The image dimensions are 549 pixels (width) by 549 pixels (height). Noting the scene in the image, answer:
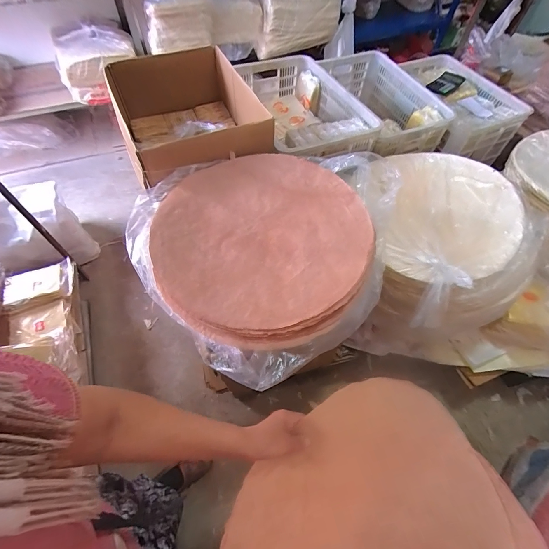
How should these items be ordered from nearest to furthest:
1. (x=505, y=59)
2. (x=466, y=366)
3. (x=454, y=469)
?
1. (x=454, y=469)
2. (x=466, y=366)
3. (x=505, y=59)

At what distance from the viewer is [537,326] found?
3.508 feet

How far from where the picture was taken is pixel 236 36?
6.319ft

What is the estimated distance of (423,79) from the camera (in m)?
1.673

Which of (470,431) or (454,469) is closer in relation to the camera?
(454,469)

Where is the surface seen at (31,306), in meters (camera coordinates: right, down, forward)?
(-0.976, 0.127, 1.202)

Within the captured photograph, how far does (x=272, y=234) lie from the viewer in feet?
2.451

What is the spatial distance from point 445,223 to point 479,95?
105.8cm

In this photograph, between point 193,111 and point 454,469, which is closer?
point 454,469

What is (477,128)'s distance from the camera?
128.3cm

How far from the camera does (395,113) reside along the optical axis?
1.512 meters

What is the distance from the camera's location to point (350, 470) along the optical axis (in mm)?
536

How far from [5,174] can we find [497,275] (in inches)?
102.10

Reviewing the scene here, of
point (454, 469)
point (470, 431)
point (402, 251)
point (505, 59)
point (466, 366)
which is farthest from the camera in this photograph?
point (505, 59)

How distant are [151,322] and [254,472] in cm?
107.9

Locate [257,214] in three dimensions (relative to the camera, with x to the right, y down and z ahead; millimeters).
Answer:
(-45, -155, 781)

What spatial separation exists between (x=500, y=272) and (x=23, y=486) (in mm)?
1033

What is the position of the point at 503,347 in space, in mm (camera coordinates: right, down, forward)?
(879, 280, 1147)

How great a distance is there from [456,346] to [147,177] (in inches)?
48.79

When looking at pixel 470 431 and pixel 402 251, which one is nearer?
pixel 402 251

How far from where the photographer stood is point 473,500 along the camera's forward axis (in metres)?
0.573

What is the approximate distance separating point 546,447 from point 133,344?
1.705m

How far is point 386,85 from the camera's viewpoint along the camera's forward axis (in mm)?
1513
